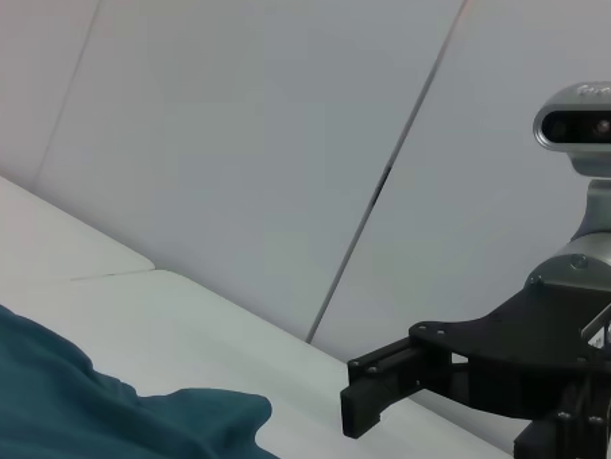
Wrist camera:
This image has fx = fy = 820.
> Find the depth of the pale panelled wall at pixel (279, 107). Answer in centimeters.
85.5 centimeters
> Say the depth of the point at (590, 35). Answer in centimeters.
77.1 centimeters
> Say which is more distant from the camera: the point at (57, 149) or the point at (136, 443).
the point at (57, 149)
> Let me know the depth of the point at (270, 169). Answer in centimeters.
85.9 centimeters
> Can you tell how far the point at (471, 434) is from the camera (centimeters)?
78.3 centimeters
> How far from the camera would you say the point at (189, 246) is (centimeters)?
88.4 centimeters
> Looking at this photo, what's the depth of the point at (271, 118) (centimeters)?
85.7 centimeters
